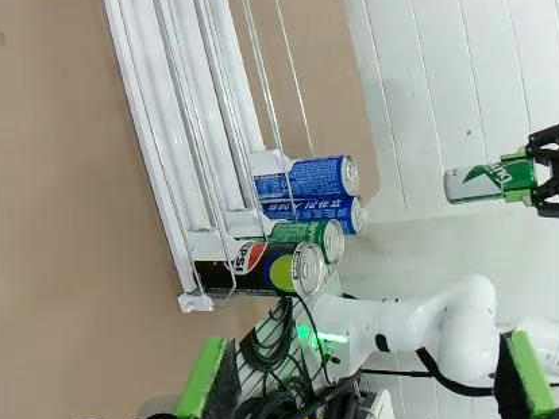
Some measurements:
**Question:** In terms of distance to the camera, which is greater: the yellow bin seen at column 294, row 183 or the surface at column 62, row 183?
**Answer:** yellow bin not found

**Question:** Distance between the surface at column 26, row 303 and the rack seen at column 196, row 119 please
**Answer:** roughly 284 millimeters

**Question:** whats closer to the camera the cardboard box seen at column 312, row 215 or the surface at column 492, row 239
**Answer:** cardboard box not found

